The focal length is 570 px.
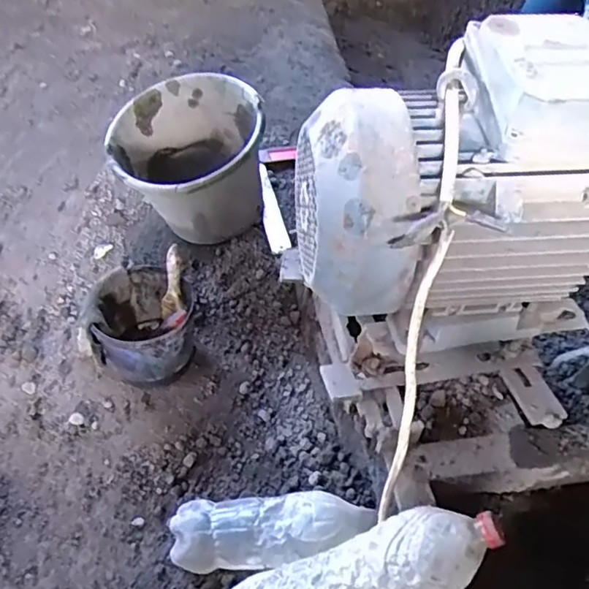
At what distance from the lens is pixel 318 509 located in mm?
659

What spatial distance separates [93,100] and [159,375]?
882 mm

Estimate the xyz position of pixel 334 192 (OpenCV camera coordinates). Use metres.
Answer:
(0.036, -0.091, 0.505)

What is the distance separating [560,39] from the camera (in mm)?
513

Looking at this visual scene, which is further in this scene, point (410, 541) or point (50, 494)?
point (50, 494)

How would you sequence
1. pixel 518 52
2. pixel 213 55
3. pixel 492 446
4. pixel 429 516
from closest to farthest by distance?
pixel 518 52, pixel 429 516, pixel 492 446, pixel 213 55

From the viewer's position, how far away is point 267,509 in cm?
67.7

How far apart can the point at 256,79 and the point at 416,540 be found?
1214mm

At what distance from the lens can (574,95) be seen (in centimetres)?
46.1

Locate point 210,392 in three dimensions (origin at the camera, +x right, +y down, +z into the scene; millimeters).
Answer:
(-130, 153, 879)

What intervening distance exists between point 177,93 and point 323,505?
2.548 feet

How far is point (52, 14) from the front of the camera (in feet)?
5.545

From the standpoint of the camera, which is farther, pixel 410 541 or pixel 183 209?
pixel 183 209

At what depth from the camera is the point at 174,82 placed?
1043mm

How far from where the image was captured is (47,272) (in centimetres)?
101.2

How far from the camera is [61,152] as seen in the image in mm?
1239

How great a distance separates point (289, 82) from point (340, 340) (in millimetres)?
871

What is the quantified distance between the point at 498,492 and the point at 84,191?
0.950m

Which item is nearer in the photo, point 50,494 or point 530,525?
point 530,525

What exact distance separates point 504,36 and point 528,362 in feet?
1.287

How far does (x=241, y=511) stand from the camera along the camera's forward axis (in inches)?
26.86

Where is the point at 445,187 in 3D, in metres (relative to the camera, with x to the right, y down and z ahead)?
(0.130, -0.092, 0.485)

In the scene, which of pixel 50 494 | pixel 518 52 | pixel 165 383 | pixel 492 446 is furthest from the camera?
pixel 165 383
